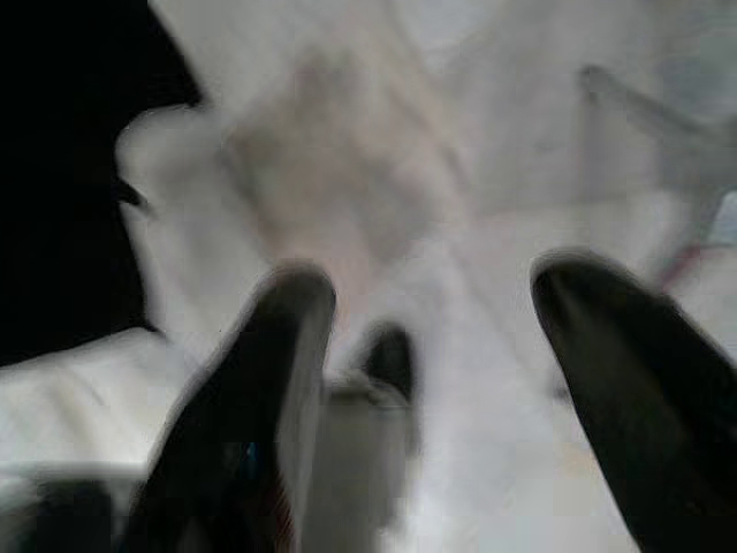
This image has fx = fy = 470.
Q1. What's the camera's distance to the point at x=644, y=234?
A1. 0.562 m

Q2. Can you tell if the point at x=107, y=383 is closer to the camera than the point at x=552, y=275?
A2. No

Q3. Can you tell how far the point at x=425, y=517 is from the camera?
A3. 0.606 m

Q4. Would you say the point at x=464, y=60 sits under 0.3 m away from the camera?
A4. No

